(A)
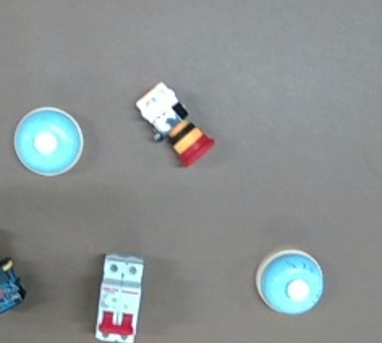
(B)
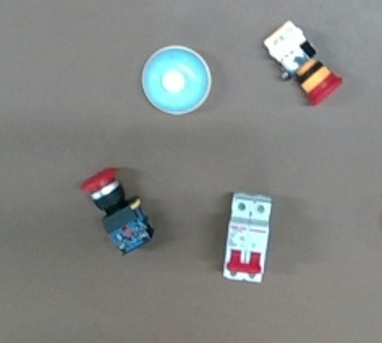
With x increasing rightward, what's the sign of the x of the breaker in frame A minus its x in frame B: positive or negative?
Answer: Negative
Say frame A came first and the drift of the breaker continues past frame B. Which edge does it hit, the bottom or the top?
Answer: The top
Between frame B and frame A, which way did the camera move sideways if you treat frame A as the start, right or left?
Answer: Left
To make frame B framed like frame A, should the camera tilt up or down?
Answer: Up
